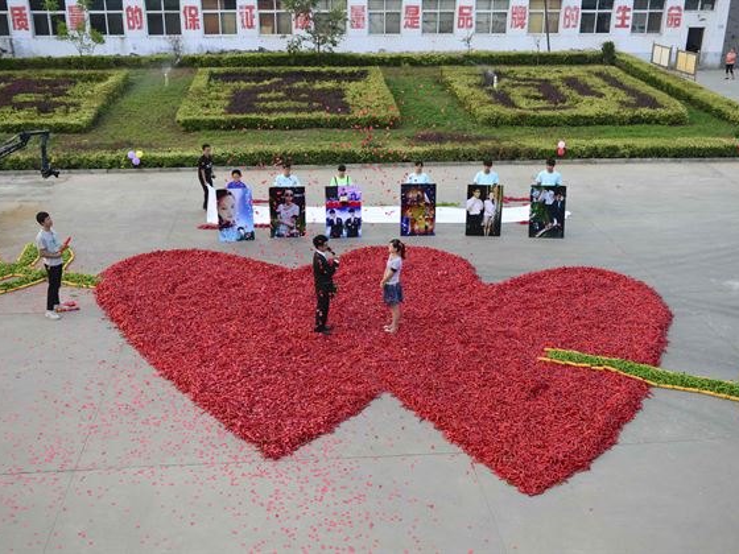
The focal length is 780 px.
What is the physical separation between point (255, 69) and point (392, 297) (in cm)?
2453

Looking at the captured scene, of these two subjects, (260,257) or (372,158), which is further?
(372,158)

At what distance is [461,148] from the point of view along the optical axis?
23.2m

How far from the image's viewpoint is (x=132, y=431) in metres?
9.71

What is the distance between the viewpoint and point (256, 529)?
8059 millimetres

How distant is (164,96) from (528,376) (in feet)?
77.1

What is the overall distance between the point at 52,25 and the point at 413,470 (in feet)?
117

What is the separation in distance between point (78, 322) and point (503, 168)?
547 inches

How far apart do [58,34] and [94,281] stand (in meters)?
25.4

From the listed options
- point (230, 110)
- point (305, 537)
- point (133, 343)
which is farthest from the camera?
point (230, 110)

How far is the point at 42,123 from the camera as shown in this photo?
25927 mm

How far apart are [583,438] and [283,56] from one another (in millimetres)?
28565

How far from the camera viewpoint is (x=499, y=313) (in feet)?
41.9

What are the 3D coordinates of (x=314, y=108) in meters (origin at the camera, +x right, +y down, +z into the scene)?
(-1.99, -6.12, 28.46)

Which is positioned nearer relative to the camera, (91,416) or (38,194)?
(91,416)

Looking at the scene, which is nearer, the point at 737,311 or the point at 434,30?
the point at 737,311

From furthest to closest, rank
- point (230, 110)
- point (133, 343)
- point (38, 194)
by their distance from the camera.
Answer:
1. point (230, 110)
2. point (38, 194)
3. point (133, 343)

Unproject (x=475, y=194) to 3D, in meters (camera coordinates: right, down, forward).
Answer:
(2.22, -1.72, 16.31)

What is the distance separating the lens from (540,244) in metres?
16.2

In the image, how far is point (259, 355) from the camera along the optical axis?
37.2 feet

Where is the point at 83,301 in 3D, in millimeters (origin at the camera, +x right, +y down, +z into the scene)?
(-4904, 419, 13446)

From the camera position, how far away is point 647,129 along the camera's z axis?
2692 centimetres

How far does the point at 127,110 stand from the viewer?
28.9 m
